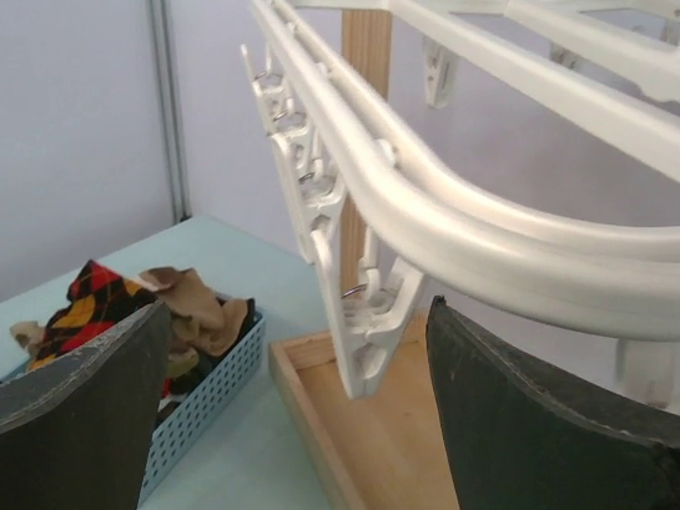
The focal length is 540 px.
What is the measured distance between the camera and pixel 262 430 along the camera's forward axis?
640mm

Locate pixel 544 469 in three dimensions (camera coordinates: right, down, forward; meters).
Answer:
(0.030, 0.031, 0.081)

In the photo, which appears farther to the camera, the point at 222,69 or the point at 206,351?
the point at 222,69

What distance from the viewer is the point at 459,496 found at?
0.12 meters

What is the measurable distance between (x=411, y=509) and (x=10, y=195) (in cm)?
76.7

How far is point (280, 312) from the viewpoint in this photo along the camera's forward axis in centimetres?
84.5

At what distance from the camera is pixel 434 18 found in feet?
0.96

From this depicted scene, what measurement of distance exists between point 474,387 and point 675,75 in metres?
0.21

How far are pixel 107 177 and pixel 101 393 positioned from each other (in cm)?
98.4

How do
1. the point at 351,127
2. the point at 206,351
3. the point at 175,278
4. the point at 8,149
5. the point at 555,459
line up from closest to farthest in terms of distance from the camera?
the point at 555,459
the point at 351,127
the point at 206,351
the point at 175,278
the point at 8,149

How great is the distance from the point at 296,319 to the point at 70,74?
1.800 ft

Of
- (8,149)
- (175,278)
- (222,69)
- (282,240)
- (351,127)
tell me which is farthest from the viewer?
(282,240)

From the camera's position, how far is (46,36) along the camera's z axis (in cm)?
80.3

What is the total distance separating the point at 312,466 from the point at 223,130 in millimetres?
626

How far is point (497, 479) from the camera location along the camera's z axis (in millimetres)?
99

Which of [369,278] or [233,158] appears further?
[233,158]

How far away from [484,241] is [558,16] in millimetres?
293

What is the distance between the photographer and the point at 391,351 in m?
0.15

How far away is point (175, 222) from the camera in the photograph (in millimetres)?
1146

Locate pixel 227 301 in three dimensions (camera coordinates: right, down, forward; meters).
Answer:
(-0.145, 0.059, 0.682)

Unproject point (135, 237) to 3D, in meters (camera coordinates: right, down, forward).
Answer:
(-0.421, -0.036, 1.079)

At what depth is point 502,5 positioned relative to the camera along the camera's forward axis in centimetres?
36.9

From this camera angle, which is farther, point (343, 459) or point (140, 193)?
point (140, 193)
